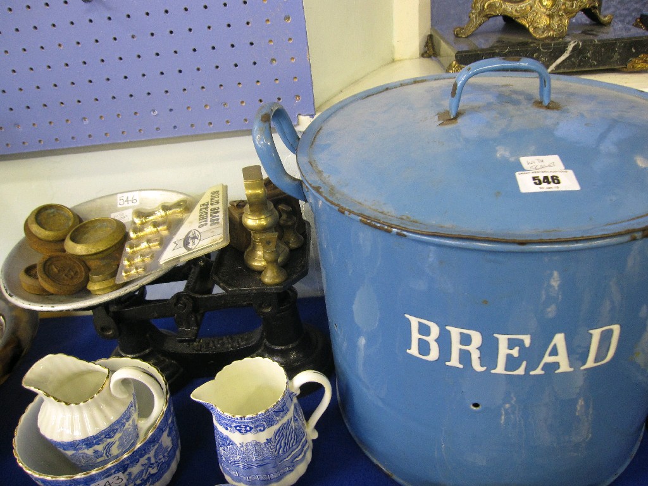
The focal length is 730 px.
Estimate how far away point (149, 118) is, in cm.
80.0
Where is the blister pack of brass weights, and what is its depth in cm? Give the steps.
Position in the image: (174, 233)
Edges: (117, 271), (226, 206)
Span in the image = sqrt((226 - 117)^2 + (271 - 206)^2) = 127 px
Physical span: about 12.3 cm
Distance from the camera = focal length * physical span / span in the image = 730 * 12.3 / 127 = 70.7 cm
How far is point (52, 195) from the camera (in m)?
0.871
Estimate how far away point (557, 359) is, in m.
0.555
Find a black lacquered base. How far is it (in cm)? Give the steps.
Position in the image: (228, 341)
Edges: (95, 323), (326, 335)
Span in the image = sqrt((326 - 95)^2 + (335 - 323)^2) = 231 px
Physical span: about 24.8 cm
Distance from the camera = focal length * physical span / span in the image = 730 * 24.8 / 231 = 78.4 cm
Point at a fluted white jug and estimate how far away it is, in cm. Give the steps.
Position in the image: (90, 407)
Edges: (23, 379), (145, 431)
Span in the image = sqrt((145 - 23)^2 + (431 - 379)^2) = 133 px
Physical span: about 12.2 cm
Distance from the camera = focal length * physical span / span in the image = 730 * 12.2 / 133 = 67.0 cm
